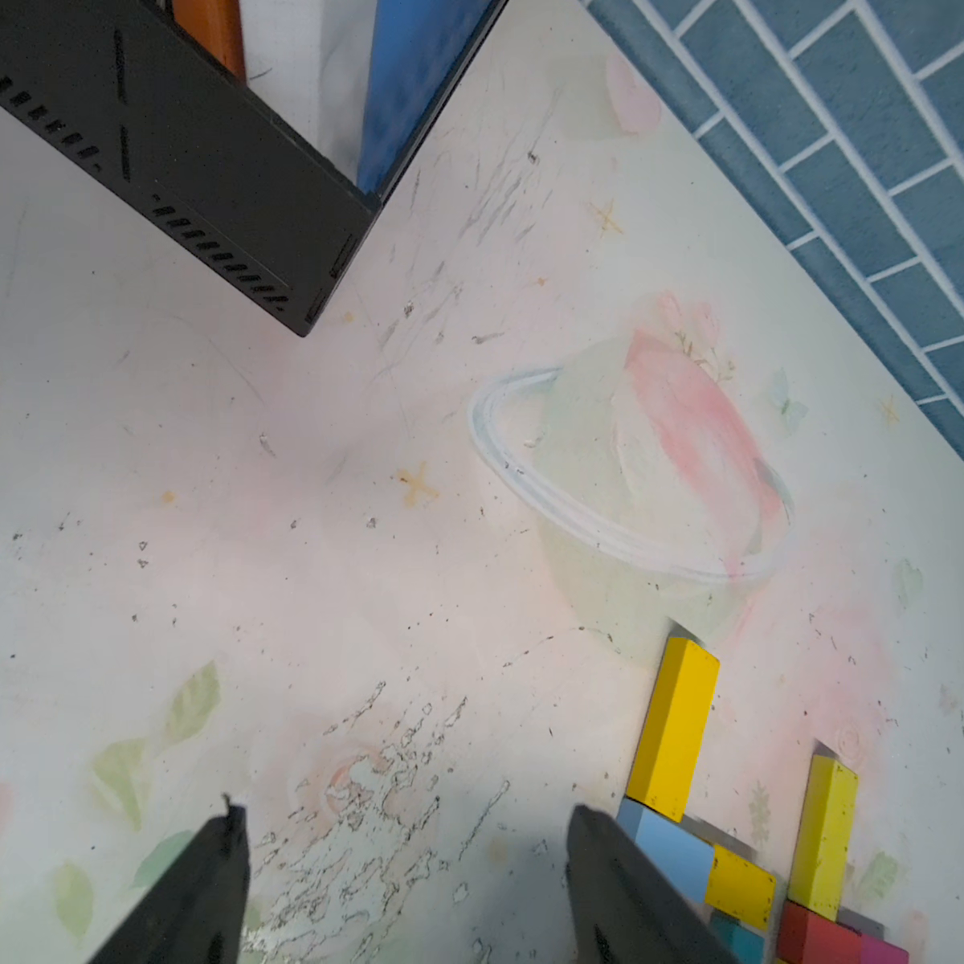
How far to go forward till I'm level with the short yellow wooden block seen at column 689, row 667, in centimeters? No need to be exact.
18 cm ahead.

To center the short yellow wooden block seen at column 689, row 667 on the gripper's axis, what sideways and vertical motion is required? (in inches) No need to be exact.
It's 6 in to the right and 5 in down.

